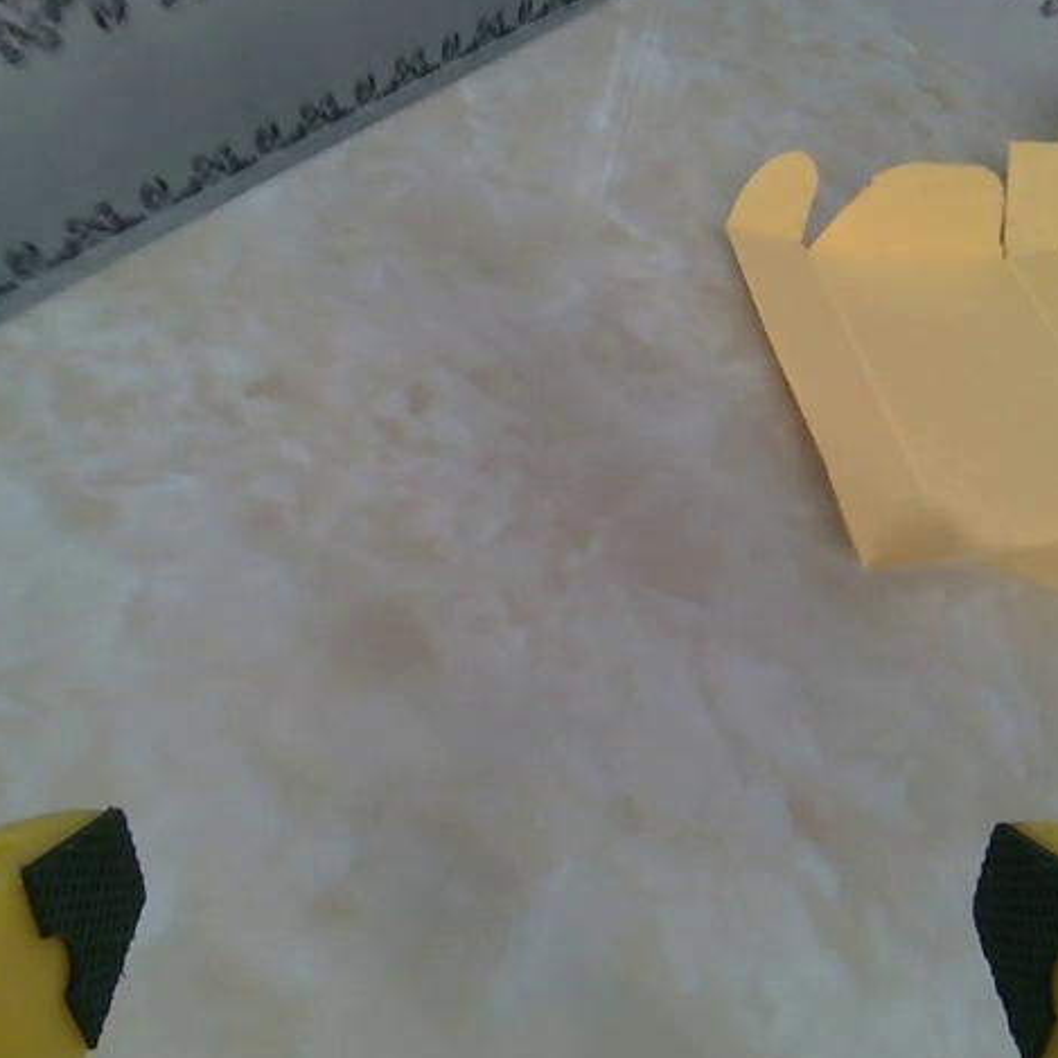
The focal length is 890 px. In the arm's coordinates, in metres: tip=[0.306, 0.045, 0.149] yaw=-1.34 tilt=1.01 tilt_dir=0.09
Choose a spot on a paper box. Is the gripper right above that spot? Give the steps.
Paper box: at (1041, 371)
Spot straight below the gripper: (429, 973)
Gap right in the picture ≈ 0.226 m
Gap up in the picture ≈ 0.220 m
Picture right, in the arm's axes = (cos(yaw), sin(yaw)) = (cos(-1.34), sin(-1.34)) = (0.229, -0.973)
Picture up, in the arm's axes = (-sin(yaw), cos(yaw)) = (0.973, 0.229)
Move = gap right * picture right + gap up * picture up = 0.226 * (0.229, -0.973) + 0.220 * (0.973, 0.229) = (0.266, -0.170) m
New position = tip + move = (0.306, 0.045) + (0.266, -0.170) = (0.572, -0.125) m
Distance to move = sqrt(0.266^2 + (-0.170)^2) = 0.316 m
Lined up (within 0.02 m)? 0.316 >= 0.02, so no
